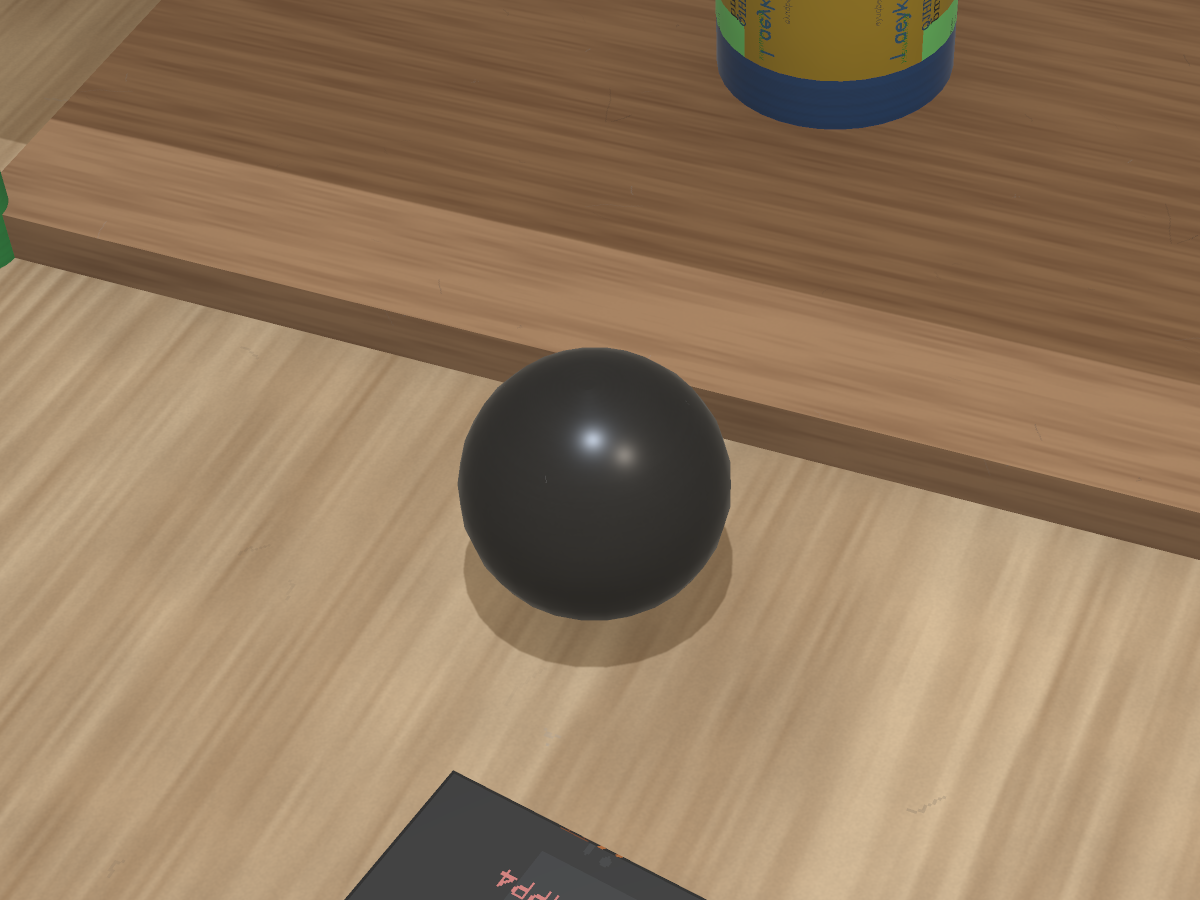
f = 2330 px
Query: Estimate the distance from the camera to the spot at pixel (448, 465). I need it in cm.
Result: Approx. 53.0 centimeters.
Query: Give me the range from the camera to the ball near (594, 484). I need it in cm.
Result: Approx. 45.5 centimeters.
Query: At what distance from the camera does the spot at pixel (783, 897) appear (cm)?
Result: Approx. 44.4 centimeters.
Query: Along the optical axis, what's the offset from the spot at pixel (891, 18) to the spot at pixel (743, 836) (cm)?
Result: Approx. -11.2 centimeters.
